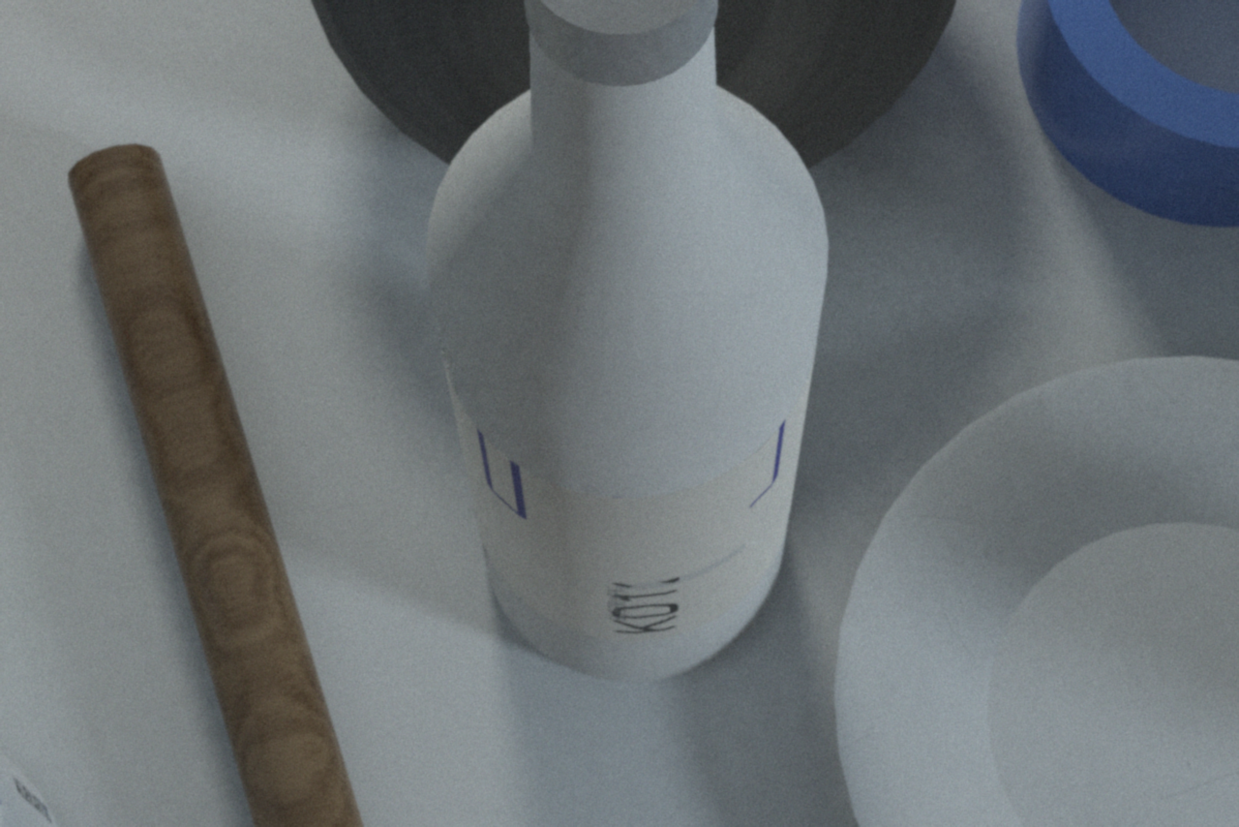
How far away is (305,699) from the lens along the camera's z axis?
65.0 cm

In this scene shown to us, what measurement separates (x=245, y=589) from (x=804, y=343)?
20.3 centimetres

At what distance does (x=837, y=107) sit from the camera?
69.7 centimetres

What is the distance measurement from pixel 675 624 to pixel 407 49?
180mm

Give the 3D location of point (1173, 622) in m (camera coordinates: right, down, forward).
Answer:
(0.138, 0.052, 0.673)

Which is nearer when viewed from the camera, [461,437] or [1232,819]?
[461,437]

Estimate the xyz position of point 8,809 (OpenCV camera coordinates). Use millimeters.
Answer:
(-135, 87, 596)

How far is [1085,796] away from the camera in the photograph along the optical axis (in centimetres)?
65.8

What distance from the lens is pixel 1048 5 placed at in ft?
2.238

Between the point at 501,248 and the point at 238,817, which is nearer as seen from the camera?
the point at 501,248

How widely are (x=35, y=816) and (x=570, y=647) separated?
13.2cm

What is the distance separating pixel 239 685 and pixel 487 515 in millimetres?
90

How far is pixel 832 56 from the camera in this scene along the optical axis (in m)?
0.715

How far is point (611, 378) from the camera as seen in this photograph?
48.6 centimetres

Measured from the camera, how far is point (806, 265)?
0.500 metres

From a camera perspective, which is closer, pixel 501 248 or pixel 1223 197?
pixel 501 248

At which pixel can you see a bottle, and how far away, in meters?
[628,339], 0.479 meters

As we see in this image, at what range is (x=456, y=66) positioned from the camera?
71.9 cm
